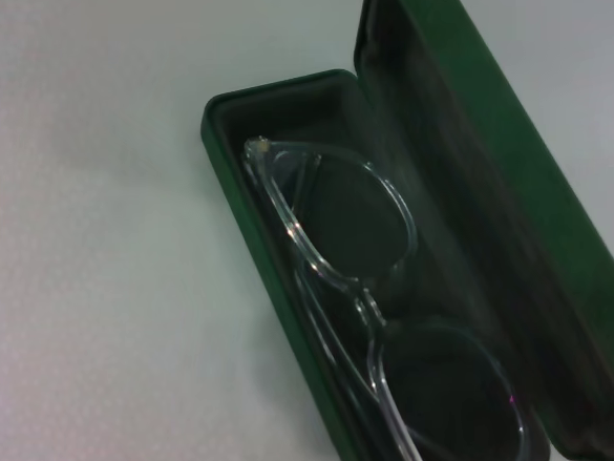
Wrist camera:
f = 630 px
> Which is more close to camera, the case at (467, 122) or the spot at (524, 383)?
case at (467, 122)
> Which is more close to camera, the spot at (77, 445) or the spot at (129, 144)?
spot at (77, 445)
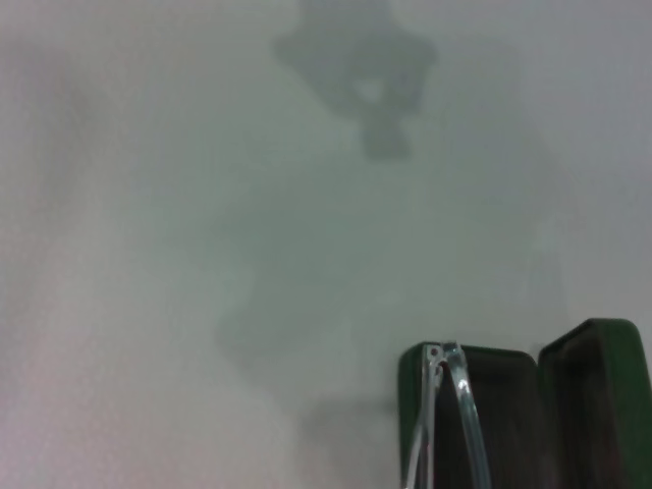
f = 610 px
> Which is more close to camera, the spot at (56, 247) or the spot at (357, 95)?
spot at (56, 247)
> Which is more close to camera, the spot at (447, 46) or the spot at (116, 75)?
spot at (116, 75)
